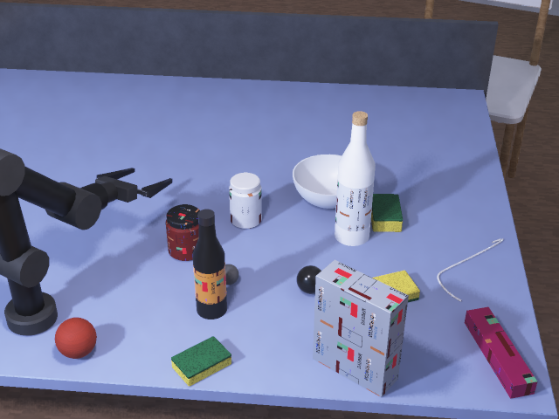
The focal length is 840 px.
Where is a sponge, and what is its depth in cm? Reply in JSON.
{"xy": [386, 213], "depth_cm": 183.7}
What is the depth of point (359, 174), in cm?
169.1
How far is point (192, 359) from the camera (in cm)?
149.3
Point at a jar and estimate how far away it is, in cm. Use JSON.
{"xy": [245, 200], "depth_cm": 179.5}
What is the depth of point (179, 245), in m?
1.73
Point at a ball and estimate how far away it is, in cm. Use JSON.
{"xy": [307, 278], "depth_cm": 163.9}
